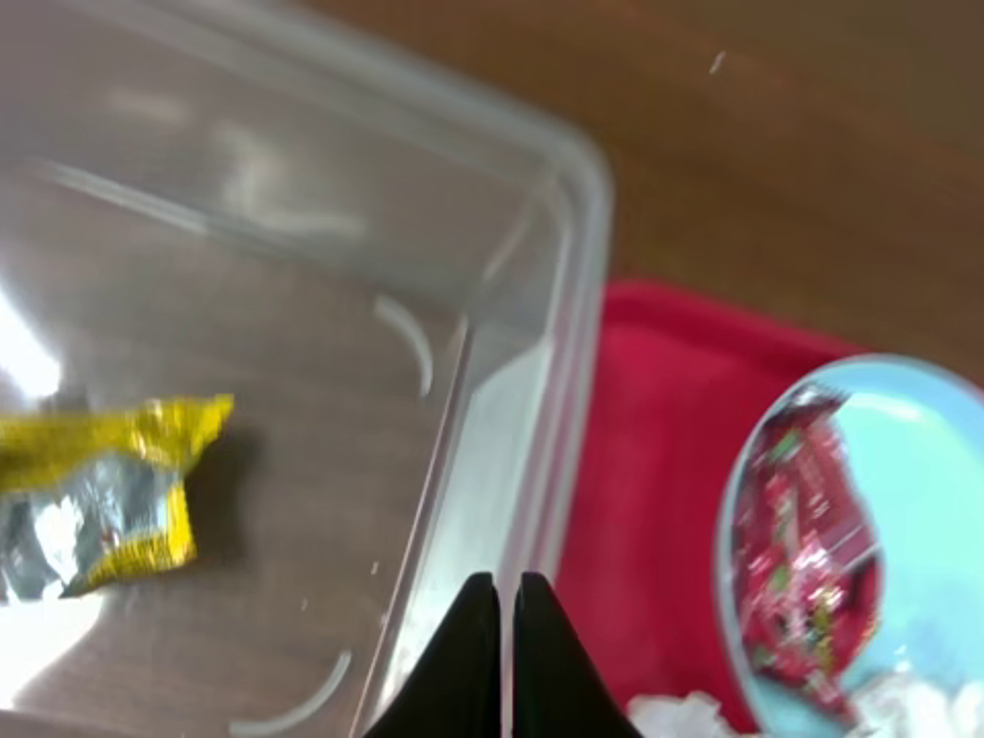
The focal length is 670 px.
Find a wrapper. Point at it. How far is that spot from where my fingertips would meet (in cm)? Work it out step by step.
Where the fingertips would meet: pixel (506, 606), depth: about 9.5 cm
Wrapper: pixel (806, 542), depth: about 24.7 cm
Ahead = object depth - fingertip depth = 24.7 - 9.5 = 15.2 cm
Right of the fingertips: about 11.0 cm
Down from the fingertips: about 3.0 cm
Straight-line distance = sqrt(ahead^2 + right^2 + down^2) = sqrt(15.2^2 + 11.0^2 + 3.0^2) = 19.0 cm
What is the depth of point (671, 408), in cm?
26.9
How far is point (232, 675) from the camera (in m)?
0.198
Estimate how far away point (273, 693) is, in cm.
20.0
